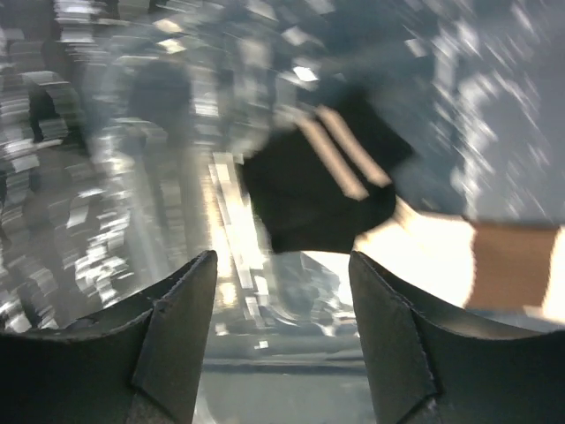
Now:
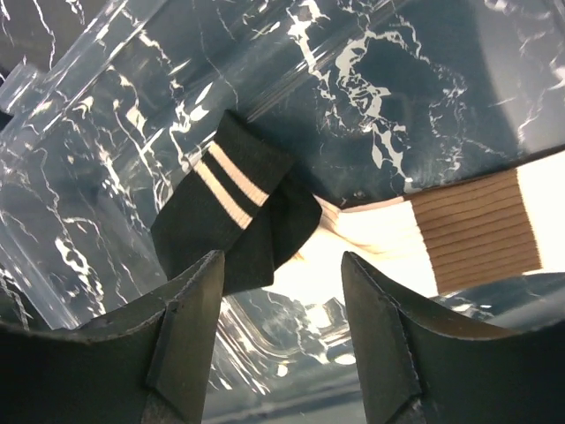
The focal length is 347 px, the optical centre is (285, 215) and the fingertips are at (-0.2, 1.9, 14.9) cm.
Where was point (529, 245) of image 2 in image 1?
[541, 288]
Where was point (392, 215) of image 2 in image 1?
[453, 230]
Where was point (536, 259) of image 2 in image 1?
[540, 299]
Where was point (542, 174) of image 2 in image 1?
out of view
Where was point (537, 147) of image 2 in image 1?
out of view
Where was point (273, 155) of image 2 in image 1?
[397, 143]
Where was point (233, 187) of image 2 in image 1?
[343, 157]
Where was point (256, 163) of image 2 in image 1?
[379, 143]
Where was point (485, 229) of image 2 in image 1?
[517, 267]
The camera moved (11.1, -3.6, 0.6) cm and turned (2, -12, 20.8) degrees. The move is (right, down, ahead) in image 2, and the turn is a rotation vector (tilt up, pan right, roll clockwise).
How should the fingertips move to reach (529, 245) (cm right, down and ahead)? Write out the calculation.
Same point in image 1: (541, 288)
Lens distortion: small
Corrected for the turn = (541, 288) rotated by (-2, 12, -20.8) degrees = (691, 185)
Shift in x = 691 − 529 = 162 px
Pixels from centre = 691 − 285 = 406 px
Depth = (focal length × move right − pixels from centre × move ahead) ÷ shift = (347 × 11.1 − 406 × 0.6) ÷ 162 = (3851.7 − 243.6) ÷ 162 = 3608.1 ÷ 162 = 22.3 cm
Right of the camera ≈ 15.9 cm
Down from the camera ≈ 1.9 cm
Offset = (right, down, depth) − fingertips = (15.9, 1.9, 22.3) − (-0.2, 1.9, 14.9) = (16.1, 0.0, 7.4) cm
Is that point where the fingertips would close? no
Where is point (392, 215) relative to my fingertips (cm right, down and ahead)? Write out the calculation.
Same point in image 1: (453, 230)
Lens distortion: small
Corrected for the turn = (453, 230) rotated by (-2, 12, -20.8) degrees = (548, 162)
Shift in x = 548 − 392 = 156 px
Pixels from centre = 548 − 285 = 263 px
Depth = (focal length × move right − pixels from centre × move ahead) ÷ shift = (347 × 11.1 − 263 × 0.6) ÷ 156 = (3851.7 − 157.8) ÷ 156 = 3693.9 ÷ 156 = 23.7 cm
Right of the camera = (x − centre x) × depth ÷ focal length = (392 − 285) × 23.7 ÷ 347 = 7.3 cm
Down from the camera = (y − centre y) × depth ÷ focal length = (215 − 215) × 23.7 ÷ 347 = 0.0 cm
Offset = (right, down, depth) − fingertips = (7.3, 0.0, 23.7) − (-0.2, 1.9, 14.9) = (7.5, -1.9, 8.8) cm
Is that point where the fingertips would close? no
